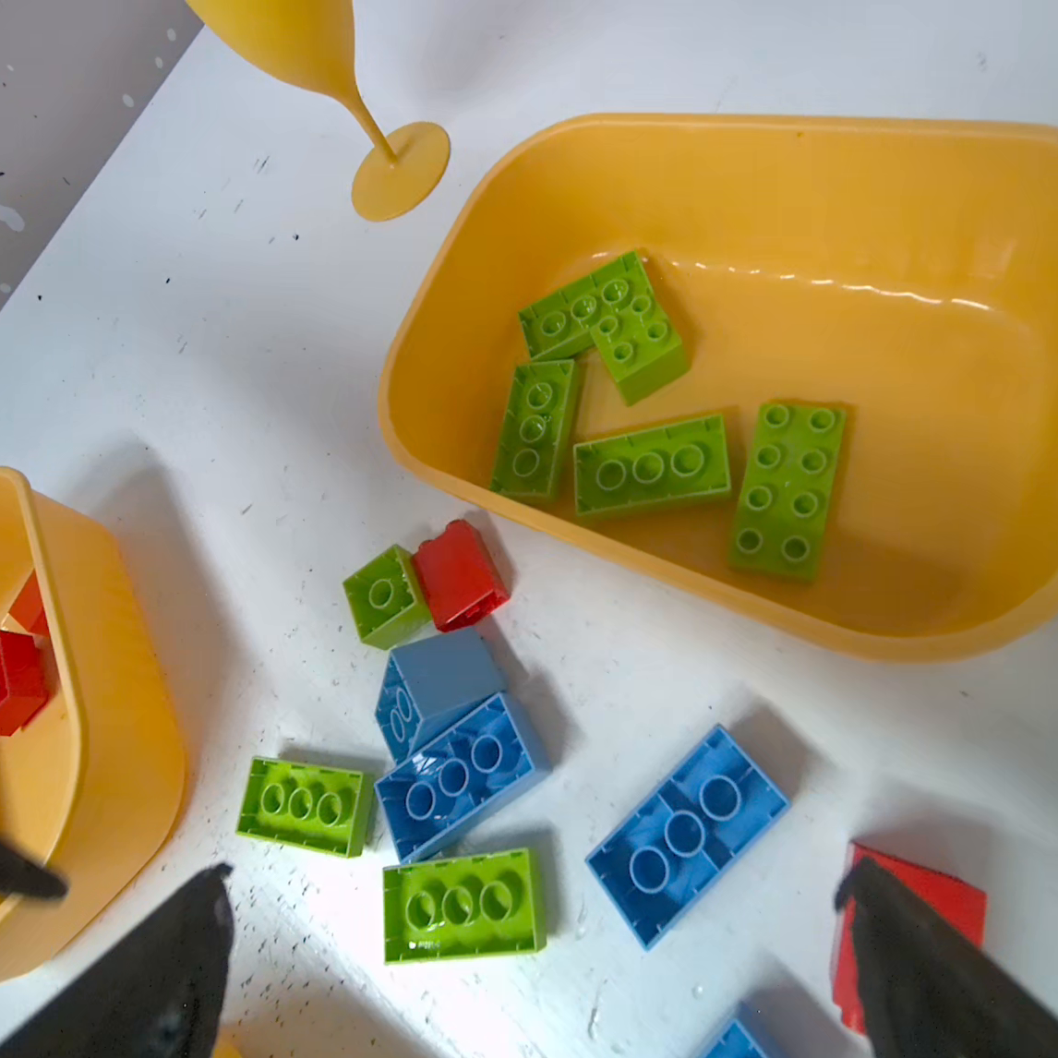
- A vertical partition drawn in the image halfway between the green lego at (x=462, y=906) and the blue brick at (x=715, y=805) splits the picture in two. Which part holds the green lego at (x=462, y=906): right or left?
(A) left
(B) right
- A
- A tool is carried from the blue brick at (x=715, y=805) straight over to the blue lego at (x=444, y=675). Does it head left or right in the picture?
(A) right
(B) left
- B
